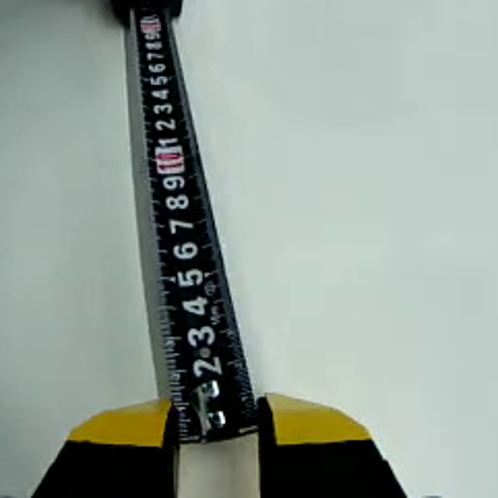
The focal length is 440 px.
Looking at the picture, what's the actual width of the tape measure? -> ~2.4 cm.
